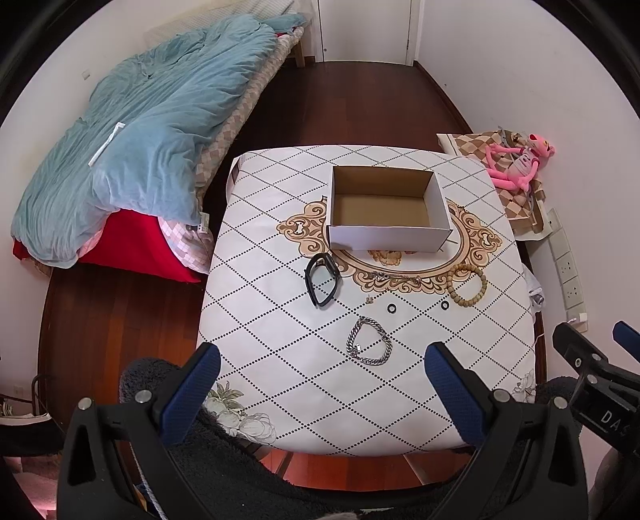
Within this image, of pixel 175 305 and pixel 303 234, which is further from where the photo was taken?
pixel 175 305

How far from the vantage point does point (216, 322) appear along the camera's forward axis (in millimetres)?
358

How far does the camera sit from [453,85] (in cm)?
113.0

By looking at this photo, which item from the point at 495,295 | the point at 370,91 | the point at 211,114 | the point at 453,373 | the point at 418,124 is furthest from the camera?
the point at 370,91

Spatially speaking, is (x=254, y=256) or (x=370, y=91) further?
(x=370, y=91)

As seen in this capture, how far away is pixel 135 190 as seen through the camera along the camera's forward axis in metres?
0.36

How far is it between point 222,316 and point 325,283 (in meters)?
0.17

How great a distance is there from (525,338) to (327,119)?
4.678 feet

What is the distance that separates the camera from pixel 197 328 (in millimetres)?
827

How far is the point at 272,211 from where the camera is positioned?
43.6 centimetres

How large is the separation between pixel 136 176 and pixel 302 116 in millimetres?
1229

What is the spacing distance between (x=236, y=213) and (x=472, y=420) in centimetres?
46.6

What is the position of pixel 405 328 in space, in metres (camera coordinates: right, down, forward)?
(0.122, 0.082, 0.339)

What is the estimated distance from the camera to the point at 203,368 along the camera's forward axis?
93 millimetres

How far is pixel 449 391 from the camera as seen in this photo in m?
0.08

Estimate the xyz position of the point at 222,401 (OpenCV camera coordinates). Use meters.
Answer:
(-0.149, 0.193, 0.309)

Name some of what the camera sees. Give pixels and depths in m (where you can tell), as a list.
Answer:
- thin chain (394,277)
- blue quilt (132,132): 0.351 m
- silver chain bracelet (369,341)
- small table (279,360): 0.332 m
- black wristband (322,283): 0.375 m
- wooden bead bracelet (467,285)

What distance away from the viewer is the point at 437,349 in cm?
10.0
